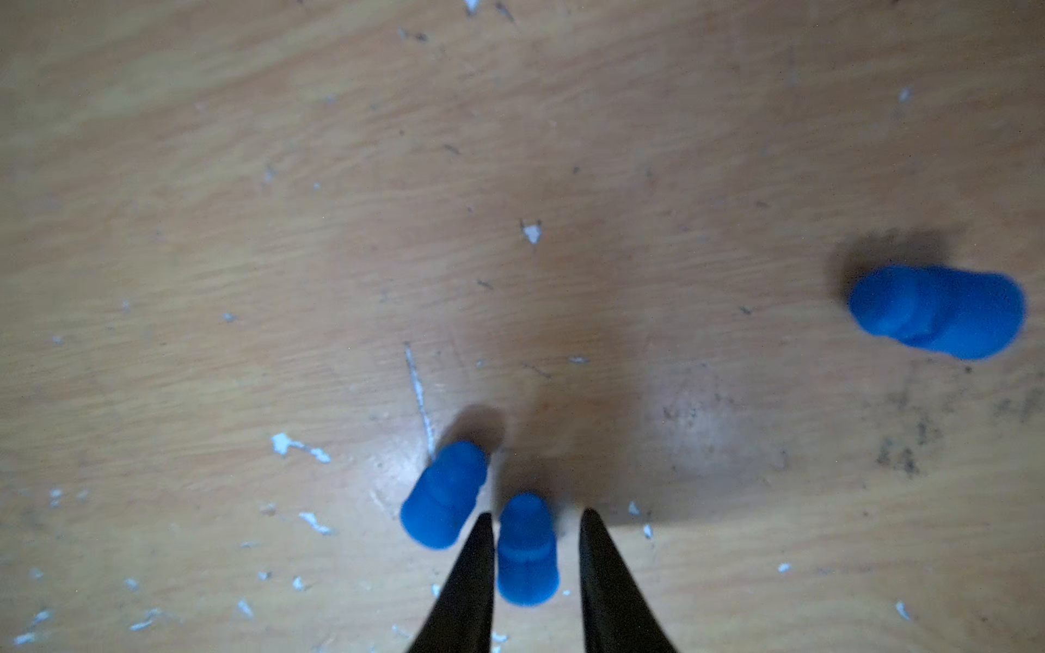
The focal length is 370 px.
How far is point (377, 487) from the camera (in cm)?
9.9
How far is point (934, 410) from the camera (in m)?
0.082
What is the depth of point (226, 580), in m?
0.113
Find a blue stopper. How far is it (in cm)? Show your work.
Position in the image: (441, 501)
Endpoints: (419, 478), (473, 509)
Span in the image = sqrt((473 - 419)**2 + (509 - 478)**2) = 62 px
True span ~ 1.4 cm
Depth = focal length * true span / span in the image = 370 * 1.4 / 62 = 8.4 cm
